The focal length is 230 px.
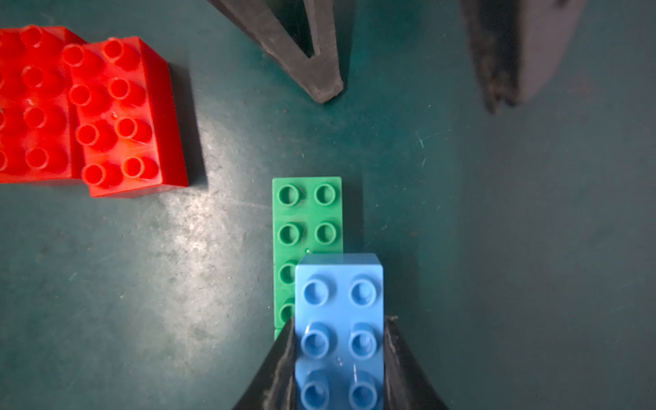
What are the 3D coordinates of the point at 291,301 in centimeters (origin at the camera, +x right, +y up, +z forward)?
(-1.7, -4.0, 10.0)

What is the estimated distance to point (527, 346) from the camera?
0.14 m

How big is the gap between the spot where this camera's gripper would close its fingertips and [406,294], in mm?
57

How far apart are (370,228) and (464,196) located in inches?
2.27

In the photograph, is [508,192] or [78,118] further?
[508,192]

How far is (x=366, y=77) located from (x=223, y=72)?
0.08 metres

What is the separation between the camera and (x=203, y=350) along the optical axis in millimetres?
125

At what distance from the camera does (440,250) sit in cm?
13.3

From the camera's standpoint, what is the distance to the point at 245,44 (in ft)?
0.42

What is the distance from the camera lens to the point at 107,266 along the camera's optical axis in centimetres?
12.2

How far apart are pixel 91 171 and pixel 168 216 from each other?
0.04 meters

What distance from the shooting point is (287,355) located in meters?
0.07

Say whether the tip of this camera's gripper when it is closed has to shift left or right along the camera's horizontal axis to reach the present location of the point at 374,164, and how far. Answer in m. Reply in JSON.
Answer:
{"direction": "right", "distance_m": 0.025}

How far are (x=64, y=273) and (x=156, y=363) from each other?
6.6 centimetres

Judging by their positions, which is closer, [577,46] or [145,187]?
[145,187]

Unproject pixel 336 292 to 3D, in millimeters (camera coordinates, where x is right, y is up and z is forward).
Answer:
(2, -28, 78)

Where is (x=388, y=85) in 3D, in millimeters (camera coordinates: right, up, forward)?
(34, 63, 132)

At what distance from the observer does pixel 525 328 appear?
0.14 m

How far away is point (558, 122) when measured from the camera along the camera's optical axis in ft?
0.45

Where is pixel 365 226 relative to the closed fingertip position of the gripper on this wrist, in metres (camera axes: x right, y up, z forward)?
(0.020, 0.038, 0.035)

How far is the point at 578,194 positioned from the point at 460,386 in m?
0.13

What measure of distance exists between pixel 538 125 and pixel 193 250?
21.0cm

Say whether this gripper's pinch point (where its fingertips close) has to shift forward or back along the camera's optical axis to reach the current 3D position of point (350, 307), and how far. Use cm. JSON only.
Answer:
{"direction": "back", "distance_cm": 1.7}

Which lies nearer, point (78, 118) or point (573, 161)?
point (78, 118)

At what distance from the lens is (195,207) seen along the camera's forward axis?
4.92 inches
